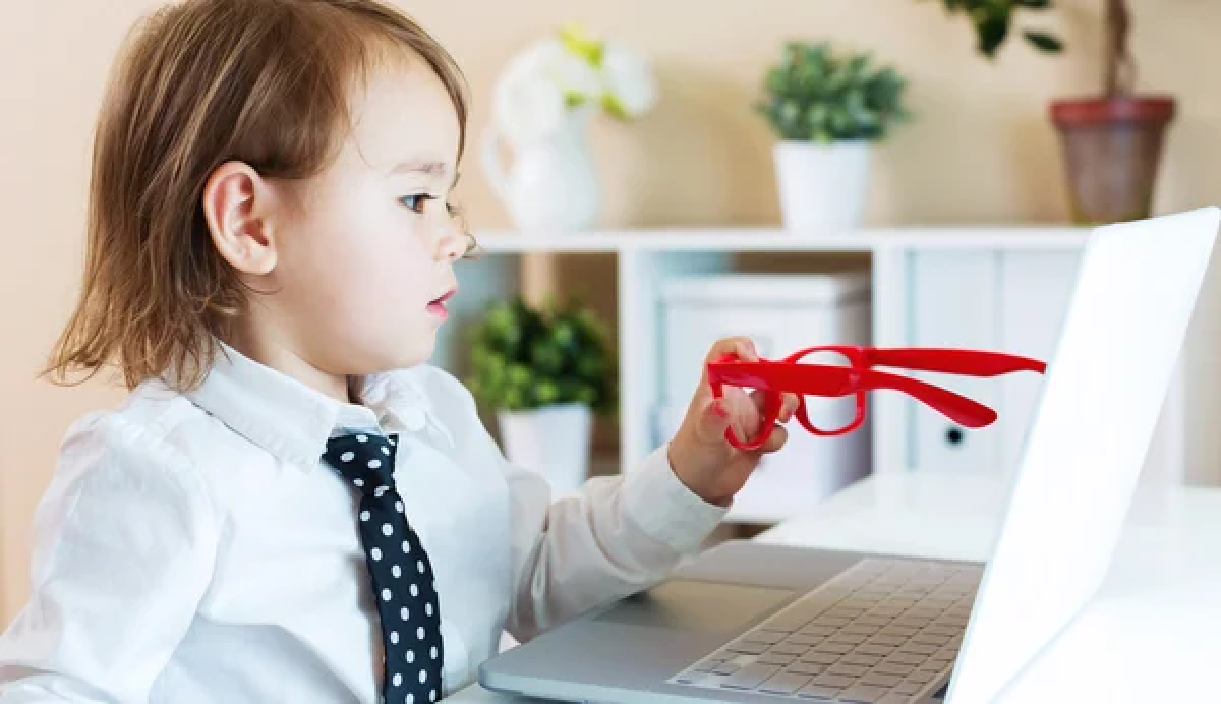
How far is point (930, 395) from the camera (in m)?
0.811
